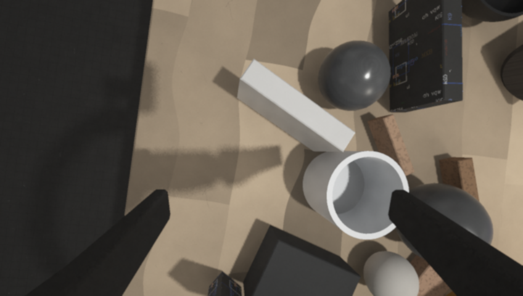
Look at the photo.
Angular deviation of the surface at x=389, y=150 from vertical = 0 degrees
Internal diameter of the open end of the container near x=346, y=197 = 0.055 m
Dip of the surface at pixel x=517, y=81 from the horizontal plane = 90 degrees
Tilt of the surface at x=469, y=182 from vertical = 90 degrees
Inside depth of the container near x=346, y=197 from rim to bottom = 0.052 m
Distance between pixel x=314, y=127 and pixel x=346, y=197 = 0.097 m
